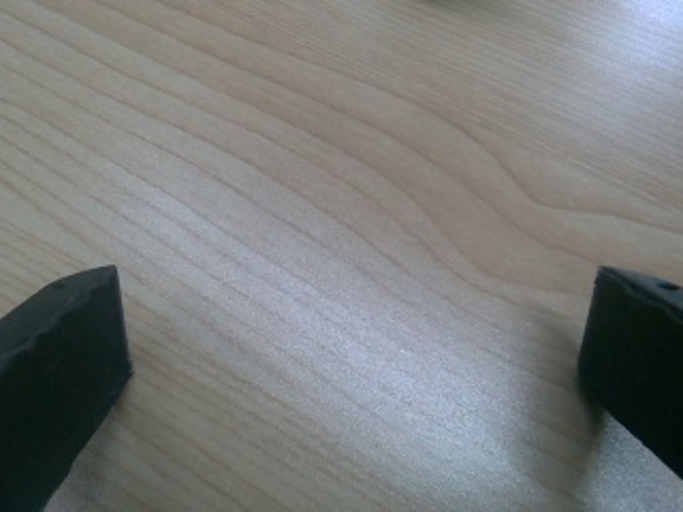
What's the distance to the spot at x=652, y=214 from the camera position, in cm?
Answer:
About 11.9 cm from the camera.
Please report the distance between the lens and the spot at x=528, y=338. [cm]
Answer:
Roughly 10.3 cm from the viewpoint.
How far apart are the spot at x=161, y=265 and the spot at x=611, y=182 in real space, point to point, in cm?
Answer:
Roughly 11.4 cm.
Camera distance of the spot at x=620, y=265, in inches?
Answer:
The camera is 4.4 in from the spot at x=620, y=265.
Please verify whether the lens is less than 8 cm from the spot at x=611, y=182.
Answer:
No
